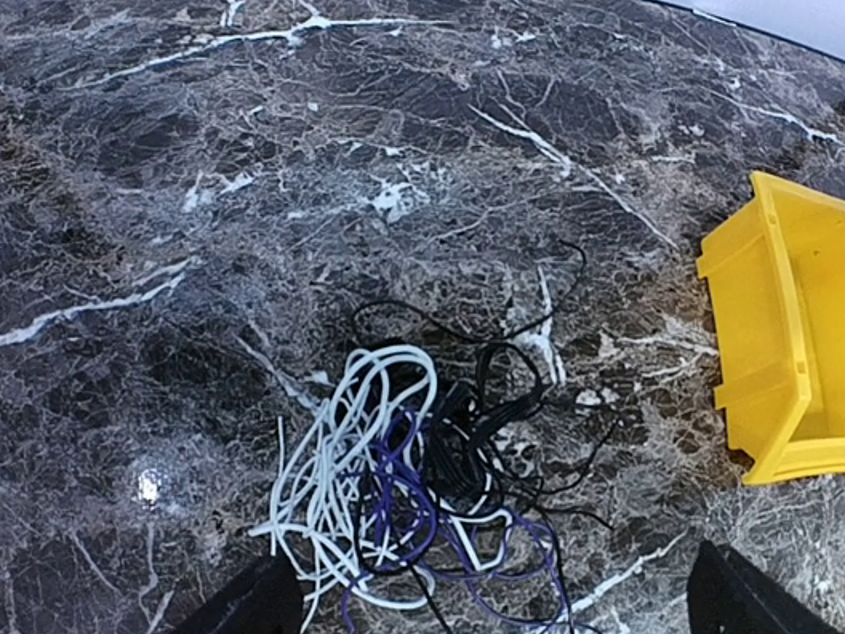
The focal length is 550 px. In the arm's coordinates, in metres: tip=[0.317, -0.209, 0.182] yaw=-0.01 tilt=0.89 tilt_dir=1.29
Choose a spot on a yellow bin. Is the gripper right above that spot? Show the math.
Yellow bin: at (844, 389)
Spot straight below the gripper: (389, 552)
Error right in the picture ≈ 0.303 m
Error up in the picture ≈ 0.082 m
Picture right, in the arm's axes = (cos(yaw), sin(yaw)) = (cos(-0.01), sin(-0.01)) = (1.000, -0.010)
Picture up, in the arm's axes = (-sin(yaw), cos(yaw)) = (0.010, 1.000)
Move = error right · picture right + error up · picture up = 0.303 · (1.000, -0.010) + 0.082 · (0.010, 1.000) = (0.304, 0.079) m
Goal = tip + move = (0.317, -0.209) + (0.304, 0.079) = (0.621, -0.130) m
Length of the move = √(0.304² + 0.079²) = 0.314 m
Lined up (within 0.02 m)? 0.314 ≥ 0.02, so no
